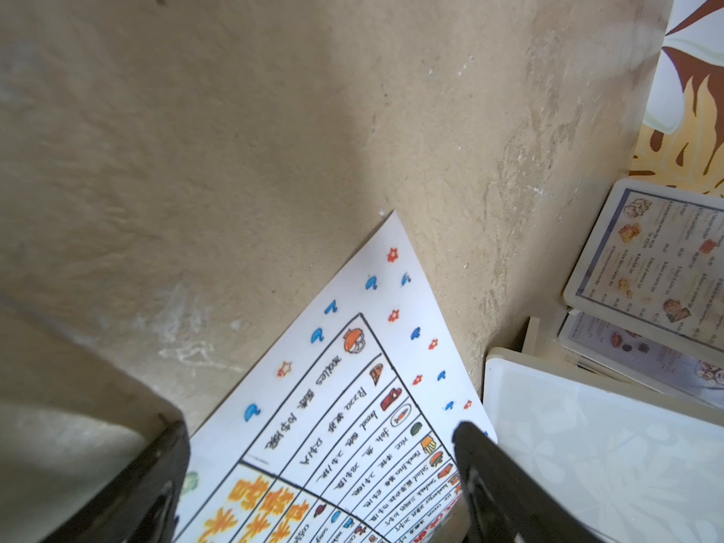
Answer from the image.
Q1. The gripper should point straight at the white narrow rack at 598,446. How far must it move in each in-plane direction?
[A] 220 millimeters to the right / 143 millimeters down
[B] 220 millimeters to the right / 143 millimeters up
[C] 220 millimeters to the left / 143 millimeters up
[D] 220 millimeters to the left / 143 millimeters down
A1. A

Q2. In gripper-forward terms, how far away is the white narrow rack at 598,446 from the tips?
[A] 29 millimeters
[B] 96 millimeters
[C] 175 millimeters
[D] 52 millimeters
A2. B

